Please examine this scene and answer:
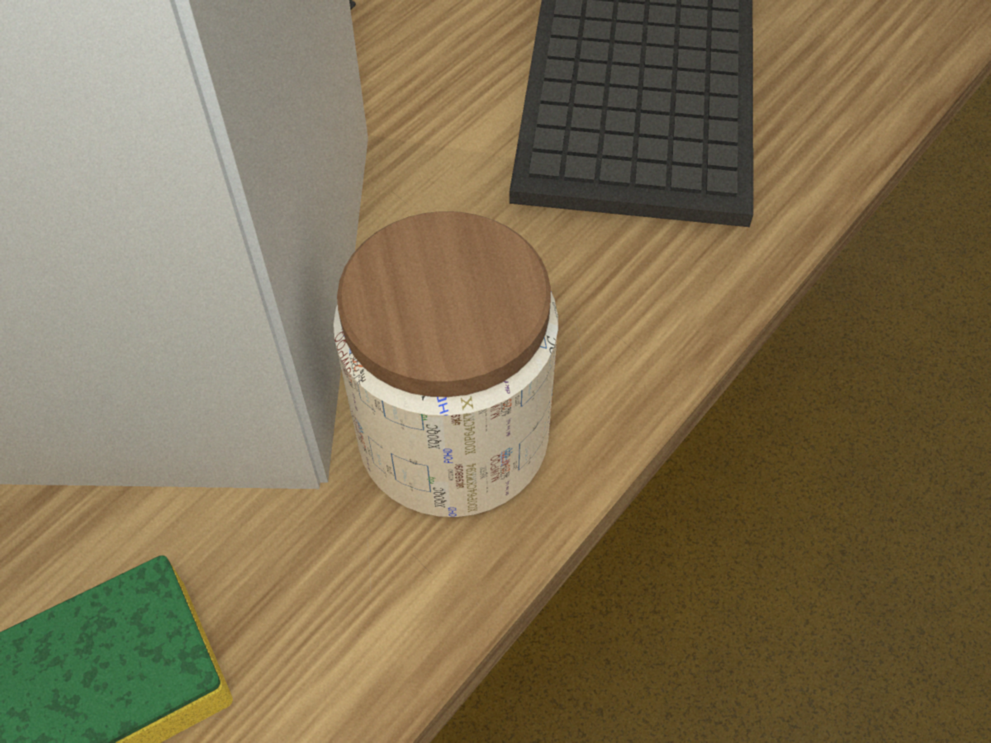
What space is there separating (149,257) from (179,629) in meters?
0.156

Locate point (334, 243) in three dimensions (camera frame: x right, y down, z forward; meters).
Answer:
(-0.075, -0.060, 0.489)

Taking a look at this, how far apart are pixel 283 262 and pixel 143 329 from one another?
0.055 metres

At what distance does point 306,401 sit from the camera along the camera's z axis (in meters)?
0.427

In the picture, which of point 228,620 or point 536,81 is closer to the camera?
point 228,620

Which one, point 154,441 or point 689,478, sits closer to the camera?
point 154,441

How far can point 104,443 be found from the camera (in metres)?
0.448

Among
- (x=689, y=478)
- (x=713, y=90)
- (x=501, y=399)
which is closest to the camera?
(x=501, y=399)

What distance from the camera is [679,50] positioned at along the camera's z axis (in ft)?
2.031

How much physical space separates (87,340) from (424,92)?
1.000 ft

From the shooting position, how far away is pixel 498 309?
0.395 m

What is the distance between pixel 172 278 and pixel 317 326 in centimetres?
10.3

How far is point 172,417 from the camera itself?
42.8 cm

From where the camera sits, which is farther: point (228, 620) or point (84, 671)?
point (228, 620)

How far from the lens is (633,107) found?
0.593 metres

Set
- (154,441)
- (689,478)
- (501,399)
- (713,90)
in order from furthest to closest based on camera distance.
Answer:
(689,478), (713,90), (154,441), (501,399)

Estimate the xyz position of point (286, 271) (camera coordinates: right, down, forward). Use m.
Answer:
(-0.076, -0.037, 0.385)

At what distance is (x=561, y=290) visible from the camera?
1.781 ft

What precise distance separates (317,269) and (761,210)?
25.8 centimetres

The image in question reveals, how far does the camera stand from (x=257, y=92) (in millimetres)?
336

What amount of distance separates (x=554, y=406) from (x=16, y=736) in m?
0.264

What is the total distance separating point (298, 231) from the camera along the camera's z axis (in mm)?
406

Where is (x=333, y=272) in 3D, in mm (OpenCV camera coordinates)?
(-75, -46, 488)
